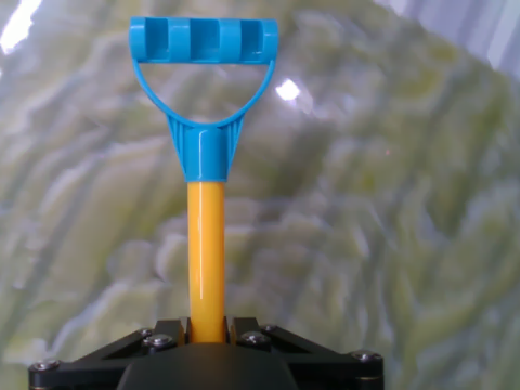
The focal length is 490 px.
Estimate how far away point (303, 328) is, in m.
0.336
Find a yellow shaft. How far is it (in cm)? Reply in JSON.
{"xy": [206, 193], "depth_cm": 15.5}
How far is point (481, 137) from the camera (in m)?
0.352
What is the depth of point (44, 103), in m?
0.337
